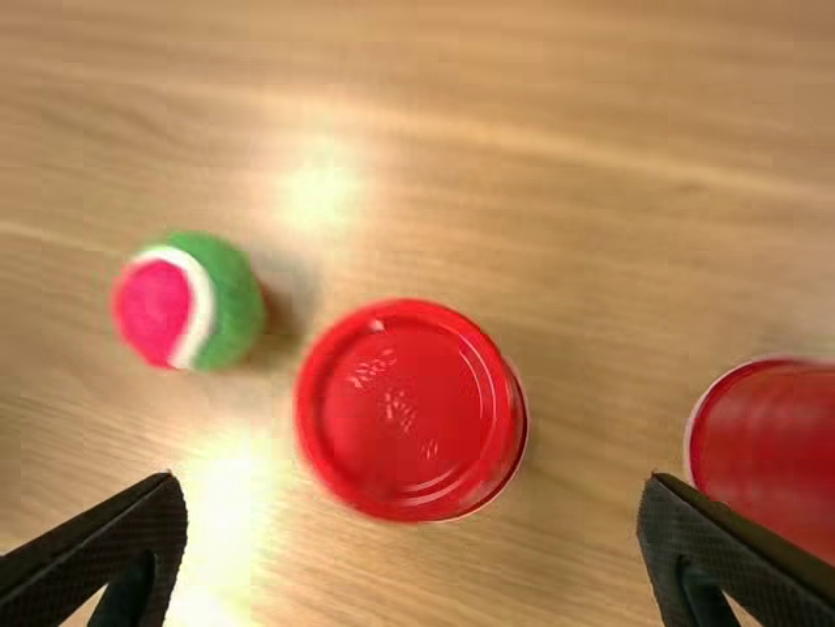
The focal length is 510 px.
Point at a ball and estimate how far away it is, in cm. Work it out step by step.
Location: (187, 301)
Endpoints: (124, 339), (253, 274)
Size in the image = √((253 - 124)² + (339 - 274)²) = 144 px
Actual size ≈ 6.2 cm
Distance = focal length · actual size / size in the image = 510 · 6.2 / 144 = 22.0 cm
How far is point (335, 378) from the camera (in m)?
0.14
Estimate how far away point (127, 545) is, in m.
0.08
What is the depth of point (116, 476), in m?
0.26
